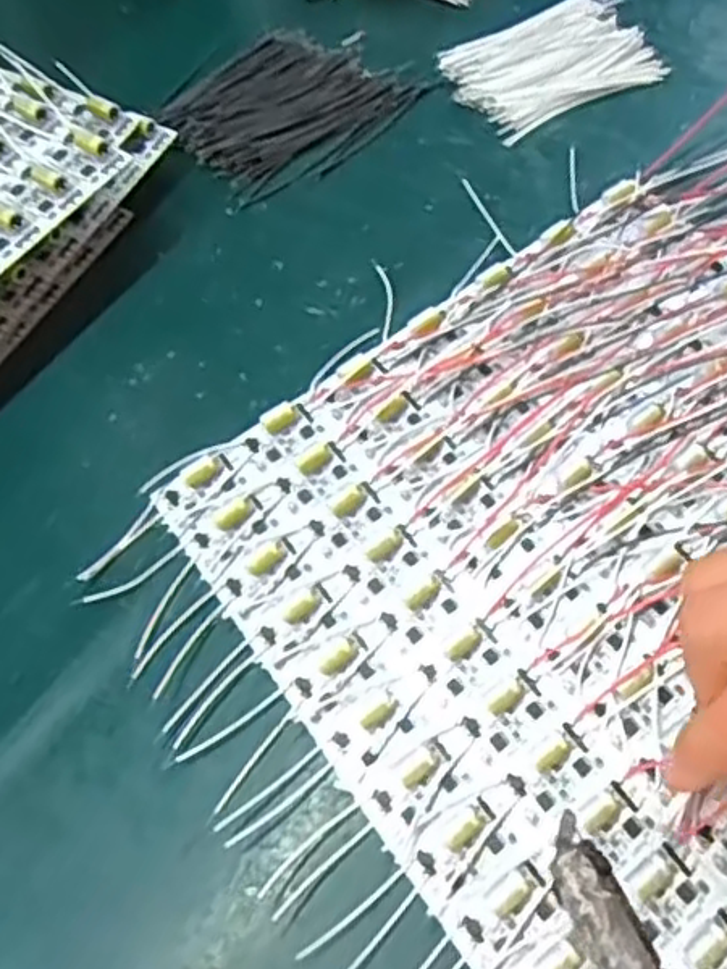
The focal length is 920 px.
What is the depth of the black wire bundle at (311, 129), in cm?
43.1
